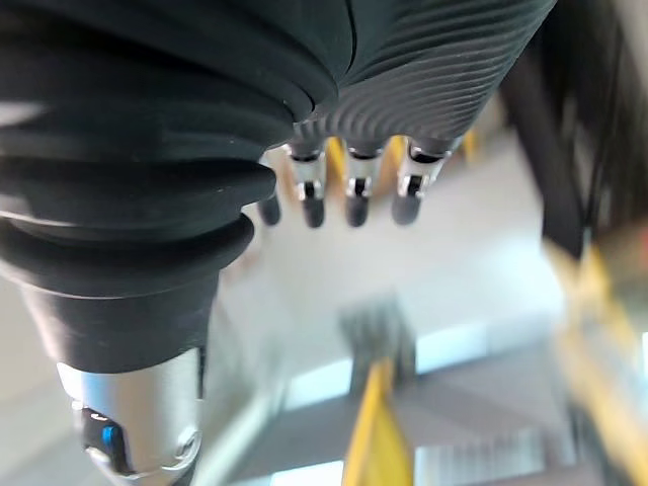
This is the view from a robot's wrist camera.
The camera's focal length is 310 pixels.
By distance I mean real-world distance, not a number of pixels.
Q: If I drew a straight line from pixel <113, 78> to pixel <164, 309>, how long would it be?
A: 2.1 inches
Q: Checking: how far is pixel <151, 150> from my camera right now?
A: 2.0 inches
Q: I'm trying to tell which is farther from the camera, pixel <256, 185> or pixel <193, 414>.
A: pixel <193, 414>
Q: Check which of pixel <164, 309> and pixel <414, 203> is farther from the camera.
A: pixel <414, 203>
